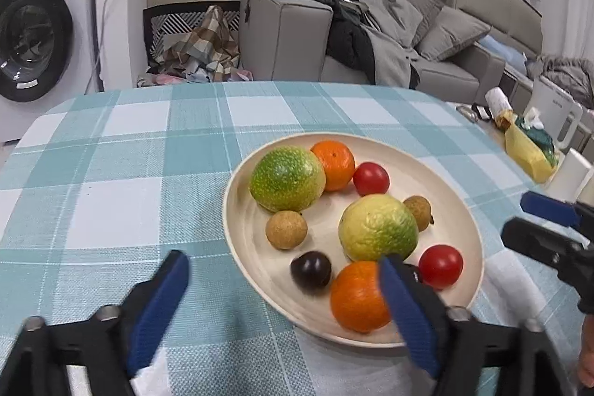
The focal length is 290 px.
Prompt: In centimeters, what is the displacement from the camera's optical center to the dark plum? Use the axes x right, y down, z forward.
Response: [1.5, 5.1, 15.1]

